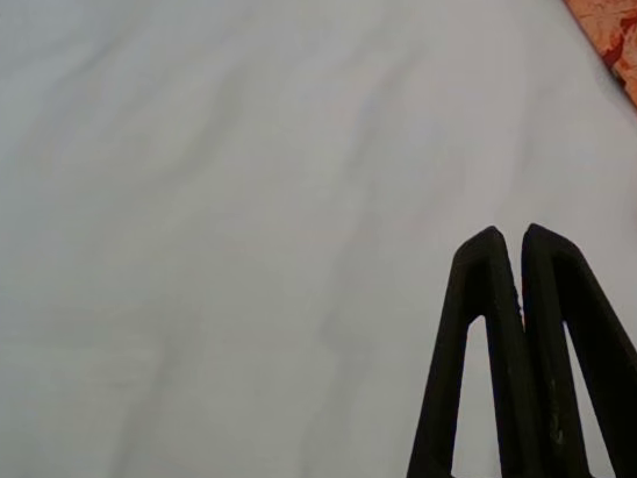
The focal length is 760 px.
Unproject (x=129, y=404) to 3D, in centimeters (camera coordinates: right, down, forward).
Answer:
(-6.8, 6.1, 29.2)

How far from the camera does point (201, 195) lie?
1.053 feet

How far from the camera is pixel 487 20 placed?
34.5 centimetres

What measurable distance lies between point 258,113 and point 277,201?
44mm

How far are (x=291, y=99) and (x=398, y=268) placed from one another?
0.09 m

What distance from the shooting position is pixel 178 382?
0.29 meters

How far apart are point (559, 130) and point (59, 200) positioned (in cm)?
20.8

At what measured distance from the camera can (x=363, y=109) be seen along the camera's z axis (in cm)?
32.7

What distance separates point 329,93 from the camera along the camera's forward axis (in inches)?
13.13

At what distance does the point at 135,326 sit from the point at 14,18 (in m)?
0.17

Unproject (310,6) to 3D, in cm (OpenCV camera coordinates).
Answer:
(-0.1, -10.5, 35.6)

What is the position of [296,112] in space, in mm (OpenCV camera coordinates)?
(-7, -54, 331)

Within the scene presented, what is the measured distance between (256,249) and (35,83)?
5.22 inches

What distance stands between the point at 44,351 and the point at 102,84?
0.395ft

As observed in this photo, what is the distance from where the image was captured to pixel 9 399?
303mm

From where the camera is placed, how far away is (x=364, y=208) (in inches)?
12.02

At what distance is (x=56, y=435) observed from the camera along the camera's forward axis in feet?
0.97

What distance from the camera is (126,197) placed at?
1.073ft
